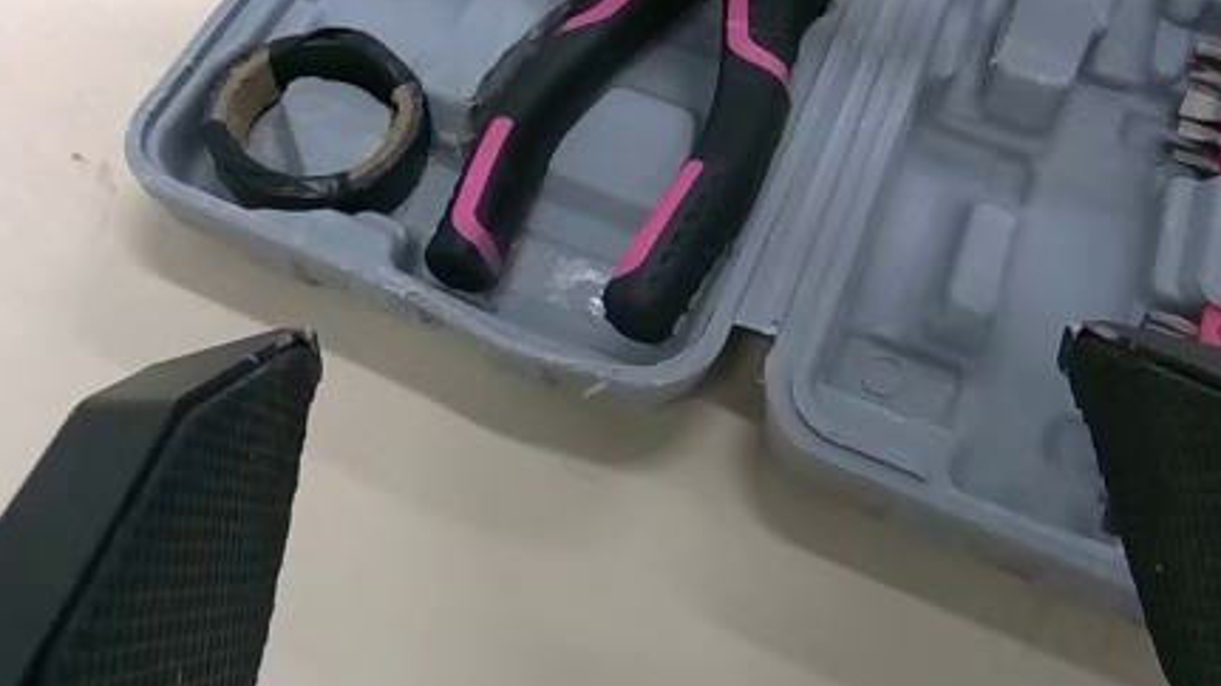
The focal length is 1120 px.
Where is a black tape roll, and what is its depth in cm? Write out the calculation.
Pixel: (344, 55)
Opposite edges: (205, 120), (429, 120)
Apparent span = 429 - 205 = 224 px
True span ≈ 4.5 cm
Depth = focal length * true span / apparent span = 1120 * 4.5 / 224 = 22.5 cm
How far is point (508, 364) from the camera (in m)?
0.198
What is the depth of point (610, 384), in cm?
18.9
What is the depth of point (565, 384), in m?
0.194
